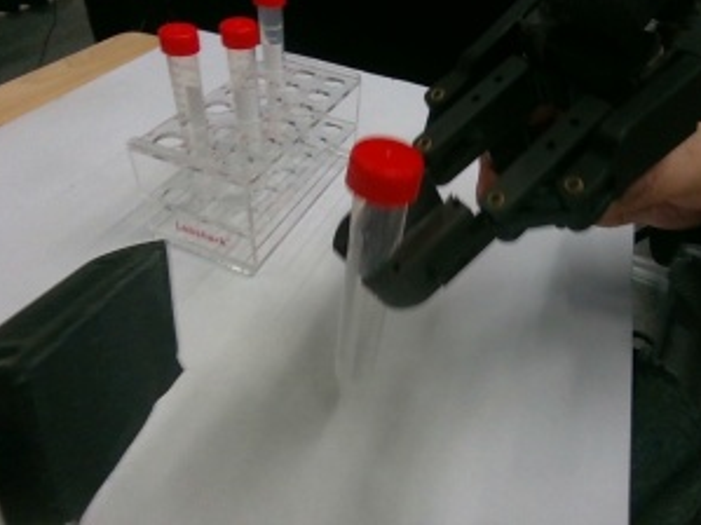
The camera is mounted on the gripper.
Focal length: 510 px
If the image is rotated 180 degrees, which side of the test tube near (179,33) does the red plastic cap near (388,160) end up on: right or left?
left
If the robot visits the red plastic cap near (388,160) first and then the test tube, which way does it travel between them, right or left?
left
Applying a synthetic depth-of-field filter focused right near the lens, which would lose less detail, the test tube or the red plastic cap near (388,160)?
the red plastic cap
